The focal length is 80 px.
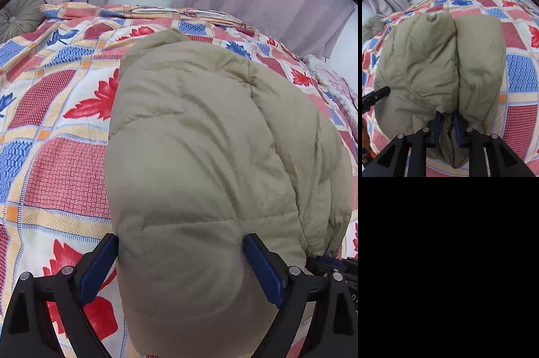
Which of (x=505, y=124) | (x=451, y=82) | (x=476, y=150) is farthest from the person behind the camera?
(x=505, y=124)

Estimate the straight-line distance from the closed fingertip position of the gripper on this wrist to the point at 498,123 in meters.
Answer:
0.105

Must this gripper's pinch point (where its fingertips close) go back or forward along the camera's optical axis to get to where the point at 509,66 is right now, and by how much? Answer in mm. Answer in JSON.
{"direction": "forward", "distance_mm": 32}

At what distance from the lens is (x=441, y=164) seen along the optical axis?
0.136 meters

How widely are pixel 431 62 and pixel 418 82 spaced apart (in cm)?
3.1

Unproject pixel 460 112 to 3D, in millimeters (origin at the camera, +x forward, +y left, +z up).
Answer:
(106, -13, -32)

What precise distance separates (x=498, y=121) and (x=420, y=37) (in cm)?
20.4

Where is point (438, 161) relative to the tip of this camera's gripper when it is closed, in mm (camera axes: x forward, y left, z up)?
(15, 22, -129)

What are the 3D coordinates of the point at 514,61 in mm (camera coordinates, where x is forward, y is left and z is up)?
(156, -159, 70)

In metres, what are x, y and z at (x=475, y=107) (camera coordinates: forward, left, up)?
(0.095, -0.029, -0.022)

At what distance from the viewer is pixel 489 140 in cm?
6.1

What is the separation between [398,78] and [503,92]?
0.660 feet

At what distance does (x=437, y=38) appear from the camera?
0.349 feet

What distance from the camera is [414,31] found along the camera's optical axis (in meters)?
0.105

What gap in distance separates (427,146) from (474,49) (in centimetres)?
12.0

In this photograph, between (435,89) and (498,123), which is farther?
(498,123)

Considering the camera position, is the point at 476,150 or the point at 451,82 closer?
the point at 476,150

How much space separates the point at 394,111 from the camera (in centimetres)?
12.3

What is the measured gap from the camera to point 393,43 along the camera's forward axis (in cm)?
12.7

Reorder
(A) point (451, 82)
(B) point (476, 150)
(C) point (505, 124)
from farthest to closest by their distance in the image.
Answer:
(C) point (505, 124), (A) point (451, 82), (B) point (476, 150)

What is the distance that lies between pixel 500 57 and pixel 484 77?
3.6 cm

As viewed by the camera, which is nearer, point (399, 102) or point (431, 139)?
point (431, 139)

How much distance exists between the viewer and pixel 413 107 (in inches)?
4.56

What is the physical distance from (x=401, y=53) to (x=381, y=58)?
0.282ft

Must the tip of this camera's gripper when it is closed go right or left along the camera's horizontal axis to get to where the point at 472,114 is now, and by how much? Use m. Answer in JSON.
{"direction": "right", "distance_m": 0.032}

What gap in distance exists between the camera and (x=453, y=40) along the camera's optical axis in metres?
0.113

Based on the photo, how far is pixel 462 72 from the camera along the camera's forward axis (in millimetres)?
106
